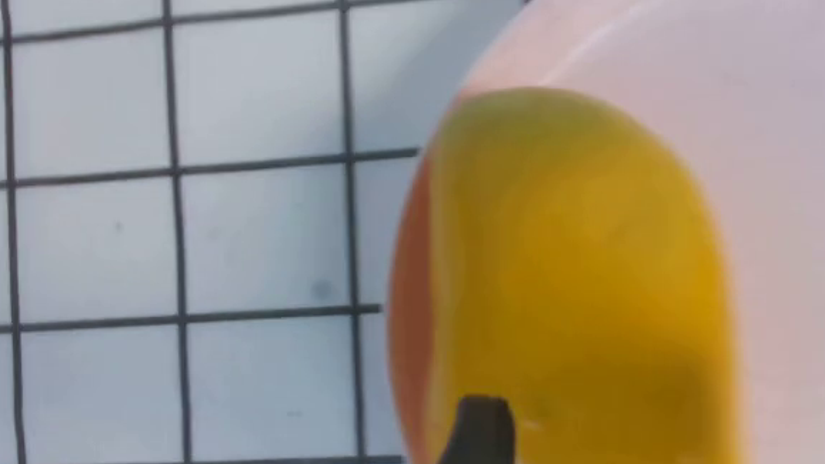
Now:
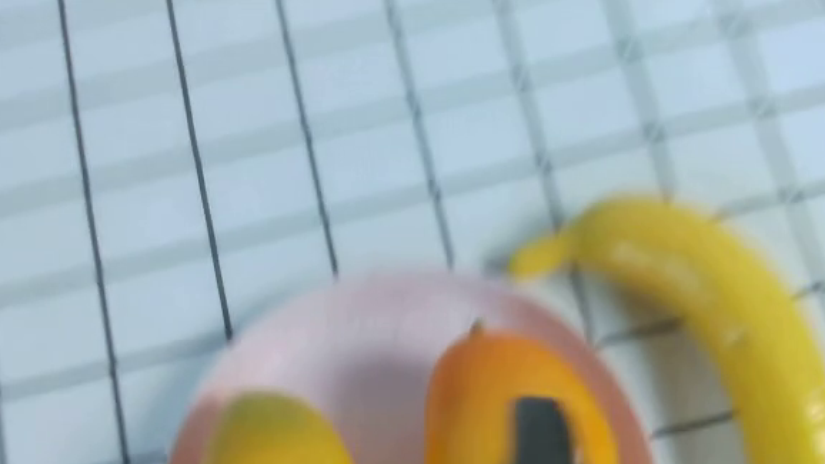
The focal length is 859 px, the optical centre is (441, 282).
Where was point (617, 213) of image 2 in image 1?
out of view
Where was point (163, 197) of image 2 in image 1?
out of view
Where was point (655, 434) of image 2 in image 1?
out of view
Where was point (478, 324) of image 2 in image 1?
out of view
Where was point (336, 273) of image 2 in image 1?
out of view
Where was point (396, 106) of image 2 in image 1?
out of view
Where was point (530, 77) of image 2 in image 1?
out of view
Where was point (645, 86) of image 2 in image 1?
out of view
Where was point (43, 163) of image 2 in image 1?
out of view
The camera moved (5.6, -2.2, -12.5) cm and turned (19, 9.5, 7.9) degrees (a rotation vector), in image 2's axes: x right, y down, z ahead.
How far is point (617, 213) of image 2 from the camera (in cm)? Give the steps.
Match in image 1: out of view, so can't triangulate
Estimated depth ≈ 34.0 cm
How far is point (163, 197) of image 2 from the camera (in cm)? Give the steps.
Match in image 1: out of view, so can't triangulate
Estimated depth ≈ 38.5 cm
